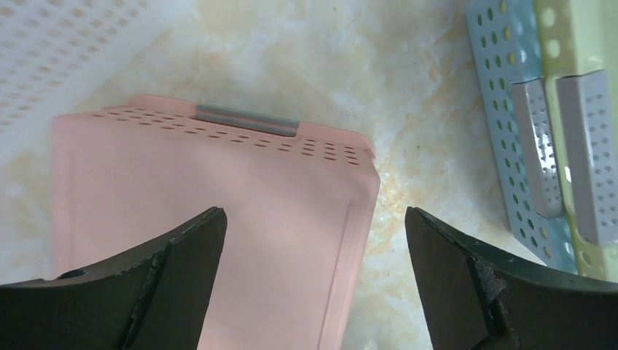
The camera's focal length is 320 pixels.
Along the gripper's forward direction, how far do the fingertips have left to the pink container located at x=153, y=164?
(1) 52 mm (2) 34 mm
(2) 34 mm
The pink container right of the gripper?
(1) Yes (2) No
(2) No
